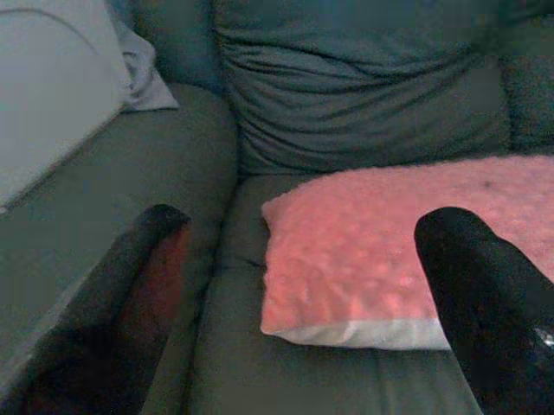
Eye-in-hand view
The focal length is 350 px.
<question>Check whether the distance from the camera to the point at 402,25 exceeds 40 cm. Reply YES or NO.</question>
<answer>YES</answer>
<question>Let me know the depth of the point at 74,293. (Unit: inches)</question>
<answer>2.4 in</answer>
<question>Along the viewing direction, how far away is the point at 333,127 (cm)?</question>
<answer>56.6 cm</answer>
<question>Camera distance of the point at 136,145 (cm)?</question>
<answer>36.1 cm</answer>
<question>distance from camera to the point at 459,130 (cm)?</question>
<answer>58.6 cm</answer>
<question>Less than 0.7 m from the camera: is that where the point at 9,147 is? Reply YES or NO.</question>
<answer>YES</answer>
